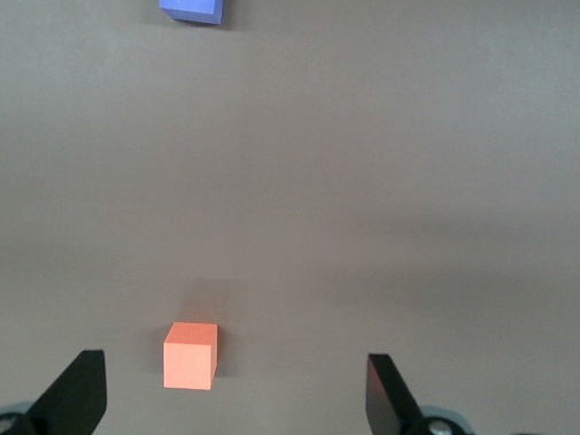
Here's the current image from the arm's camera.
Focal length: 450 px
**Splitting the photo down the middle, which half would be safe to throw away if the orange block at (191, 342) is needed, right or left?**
right

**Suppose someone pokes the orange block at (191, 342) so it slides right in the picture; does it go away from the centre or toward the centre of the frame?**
toward the centre

